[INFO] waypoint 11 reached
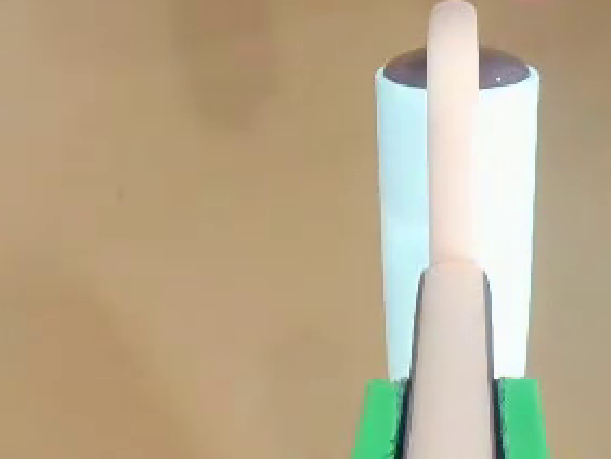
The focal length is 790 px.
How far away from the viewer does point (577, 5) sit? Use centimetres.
47.6
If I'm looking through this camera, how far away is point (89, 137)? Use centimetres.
38.0
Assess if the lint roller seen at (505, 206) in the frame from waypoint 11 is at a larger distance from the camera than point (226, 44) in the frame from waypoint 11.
No.
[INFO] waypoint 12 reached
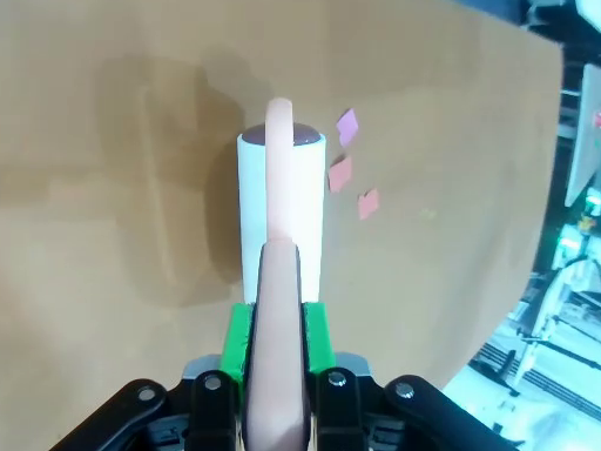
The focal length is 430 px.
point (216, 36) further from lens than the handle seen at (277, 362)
Yes.
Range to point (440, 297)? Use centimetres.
51.9
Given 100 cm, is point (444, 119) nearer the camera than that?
Yes.
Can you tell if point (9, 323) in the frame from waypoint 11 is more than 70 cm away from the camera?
No.
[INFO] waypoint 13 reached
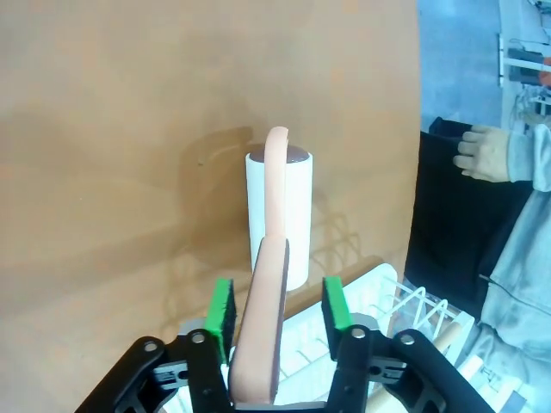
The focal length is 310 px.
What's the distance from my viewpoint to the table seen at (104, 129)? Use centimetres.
16.1
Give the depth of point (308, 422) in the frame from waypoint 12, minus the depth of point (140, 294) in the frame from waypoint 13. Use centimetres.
-10.7
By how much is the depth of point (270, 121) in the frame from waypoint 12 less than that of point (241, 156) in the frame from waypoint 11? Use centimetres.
24.7
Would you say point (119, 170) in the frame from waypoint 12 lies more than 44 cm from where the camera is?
No.
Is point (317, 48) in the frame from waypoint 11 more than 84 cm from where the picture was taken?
No.
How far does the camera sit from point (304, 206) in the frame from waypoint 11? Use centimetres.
42.7
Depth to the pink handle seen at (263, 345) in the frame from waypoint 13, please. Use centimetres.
10.7
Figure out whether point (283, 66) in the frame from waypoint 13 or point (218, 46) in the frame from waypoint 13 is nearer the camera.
point (218, 46) in the frame from waypoint 13
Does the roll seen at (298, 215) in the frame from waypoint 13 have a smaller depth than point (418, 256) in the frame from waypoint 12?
Yes.
